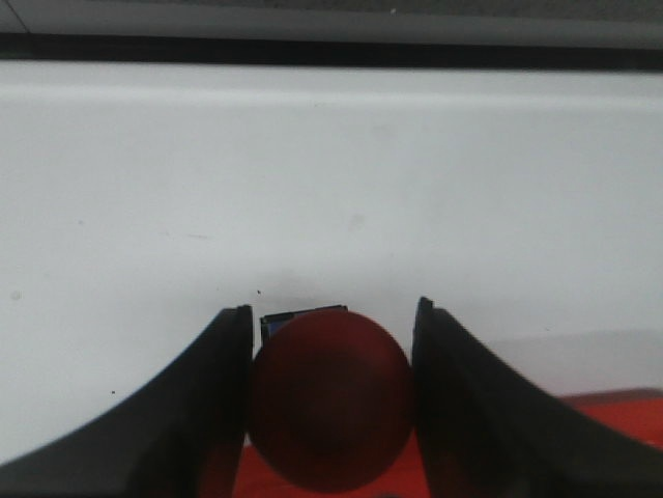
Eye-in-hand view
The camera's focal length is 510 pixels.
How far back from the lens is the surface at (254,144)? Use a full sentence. The distance between the lens and the surface at (254,144) is 10.5in.
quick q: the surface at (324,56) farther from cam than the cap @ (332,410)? Yes
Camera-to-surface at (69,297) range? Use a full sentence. The surface at (69,297) lies at roughly 9.4in from the camera.
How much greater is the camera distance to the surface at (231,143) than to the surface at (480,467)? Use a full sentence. Relative to the surface at (480,467), the surface at (231,143) is further back by 7.2in.
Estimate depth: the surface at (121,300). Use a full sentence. The range from the camera to the surface at (121,300) is 9.5in.
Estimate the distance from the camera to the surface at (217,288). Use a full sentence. The distance between the lens and the surface at (217,288) is 9.8in.
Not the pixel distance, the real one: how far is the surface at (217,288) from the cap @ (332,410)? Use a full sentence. In the real scene, the surface at (217,288) and the cap @ (332,410) are separated by 6.1in, point to point.
